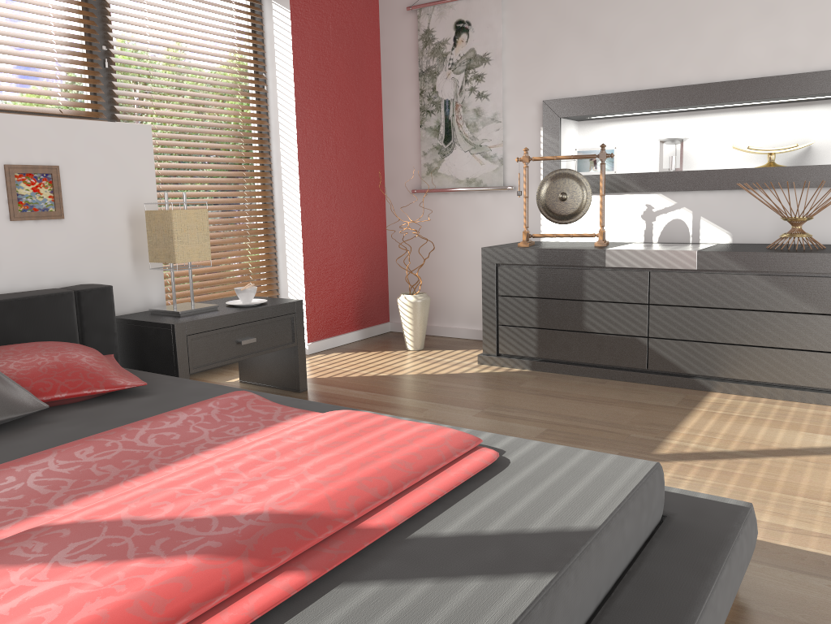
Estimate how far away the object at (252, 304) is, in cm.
316.4
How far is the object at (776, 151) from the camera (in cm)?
348.1
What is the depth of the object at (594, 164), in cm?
394.8
